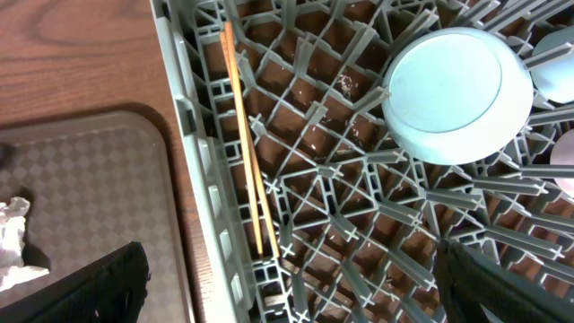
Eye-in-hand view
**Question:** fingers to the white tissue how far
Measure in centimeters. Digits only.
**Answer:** 35

